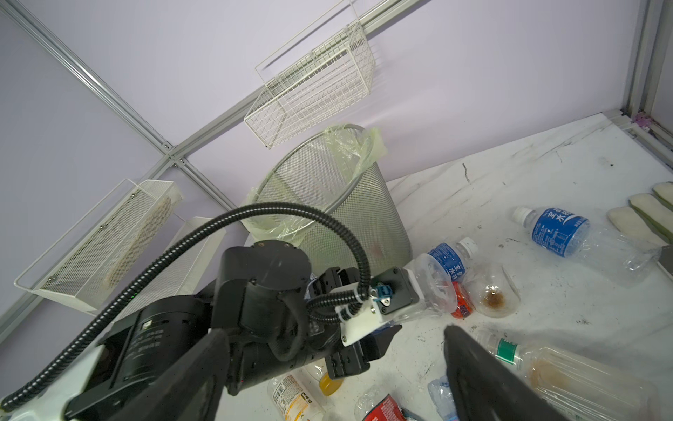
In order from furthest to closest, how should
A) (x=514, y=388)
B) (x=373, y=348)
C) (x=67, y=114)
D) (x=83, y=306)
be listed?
(x=67, y=114) → (x=83, y=306) → (x=373, y=348) → (x=514, y=388)

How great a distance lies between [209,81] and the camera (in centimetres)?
63.9

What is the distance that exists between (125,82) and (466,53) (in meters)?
0.909

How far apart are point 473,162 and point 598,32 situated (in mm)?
294

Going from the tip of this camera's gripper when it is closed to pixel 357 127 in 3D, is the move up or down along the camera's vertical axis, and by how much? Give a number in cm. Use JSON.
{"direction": "up", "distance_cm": 18.2}

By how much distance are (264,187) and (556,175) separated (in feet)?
1.969

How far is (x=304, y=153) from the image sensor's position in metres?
0.539

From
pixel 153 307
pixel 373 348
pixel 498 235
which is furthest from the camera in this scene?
pixel 498 235

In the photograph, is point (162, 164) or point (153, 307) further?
point (162, 164)

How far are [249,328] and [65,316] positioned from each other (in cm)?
69.6

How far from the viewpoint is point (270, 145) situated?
1.796 feet

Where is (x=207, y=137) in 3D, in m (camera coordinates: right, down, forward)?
(-0.395, -0.195, 0.744)

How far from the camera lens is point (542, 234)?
384mm

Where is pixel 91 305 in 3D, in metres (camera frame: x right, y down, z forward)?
(-0.510, 0.202, 0.501)

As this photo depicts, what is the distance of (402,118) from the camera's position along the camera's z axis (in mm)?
623

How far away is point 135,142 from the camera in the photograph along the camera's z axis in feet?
2.513

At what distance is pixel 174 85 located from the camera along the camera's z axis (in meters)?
0.667

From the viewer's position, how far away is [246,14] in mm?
515

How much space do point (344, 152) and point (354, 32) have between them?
0.230m

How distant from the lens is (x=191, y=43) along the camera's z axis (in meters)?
0.579

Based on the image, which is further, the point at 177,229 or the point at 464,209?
the point at 177,229

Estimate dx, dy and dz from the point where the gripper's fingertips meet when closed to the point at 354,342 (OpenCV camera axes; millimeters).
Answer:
(23, 82, 147)

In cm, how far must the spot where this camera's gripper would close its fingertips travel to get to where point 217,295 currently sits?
10.7

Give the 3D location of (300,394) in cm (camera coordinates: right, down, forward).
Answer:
(-5.9, 32.5, 43.1)

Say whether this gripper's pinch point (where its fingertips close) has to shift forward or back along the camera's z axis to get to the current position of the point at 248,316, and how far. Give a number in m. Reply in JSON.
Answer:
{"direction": "forward", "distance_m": 0.081}

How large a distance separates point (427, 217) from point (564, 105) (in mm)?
381

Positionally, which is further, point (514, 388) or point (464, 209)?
point (464, 209)
